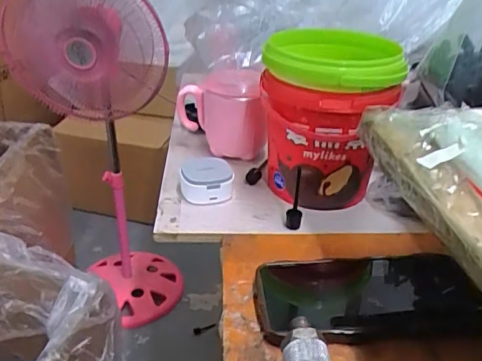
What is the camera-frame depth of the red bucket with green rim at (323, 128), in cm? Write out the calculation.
Opposite edges: (333, 29), (333, 209)
Real size across the line of sight ≈ 18.5 cm
Size in pixels = 209 − 29 = 180 px
Focal length ≈ 490 px
Distance from the camera = focal length × real size / size in pixels = 490 × 18.5 / 180 = 50.4 cm
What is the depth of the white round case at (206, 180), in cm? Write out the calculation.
Opposite edges: (179, 180), (233, 180)
Real size across the line of sight ≈ 5.7 cm
Size in pixels = 233 − 179 = 54 px
Distance from the camera = focal length × real size / size in pixels = 490 × 5.7 / 54 = 51.7 cm
